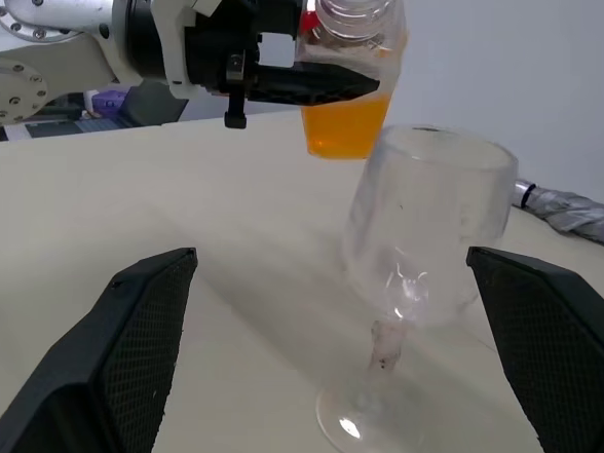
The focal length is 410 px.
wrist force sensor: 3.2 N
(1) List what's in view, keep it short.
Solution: robot arm, gripper fingers, bottle, wine glass, table, silvery wrapped cable
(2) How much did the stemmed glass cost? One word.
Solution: Unknown
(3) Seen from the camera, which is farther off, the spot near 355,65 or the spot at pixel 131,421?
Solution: spot near 355,65
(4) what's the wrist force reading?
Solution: 3.2 N
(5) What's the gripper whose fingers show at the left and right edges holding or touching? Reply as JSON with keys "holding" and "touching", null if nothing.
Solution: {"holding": null, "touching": null}
